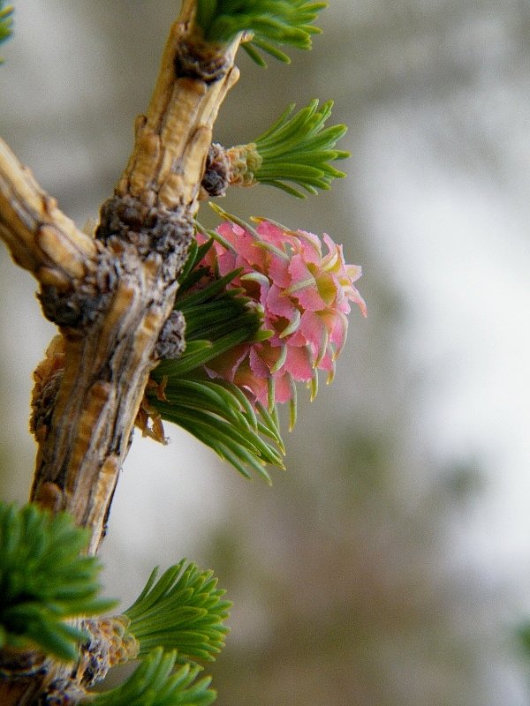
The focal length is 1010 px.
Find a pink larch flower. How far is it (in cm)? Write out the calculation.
Position in the image: (287, 306)
Edges: (278, 225), (292, 401)
Span in the image = sqrt((292 - 278)**2 + (401 - 225)**2) = 177 px
Actual span ~ 1.2 cm
Distance = focal length * actual span / span in the image = 1010 * 1.2 / 177 = 6.8 cm
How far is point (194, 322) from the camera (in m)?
0.067
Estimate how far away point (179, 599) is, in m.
0.072
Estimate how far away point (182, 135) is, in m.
0.062
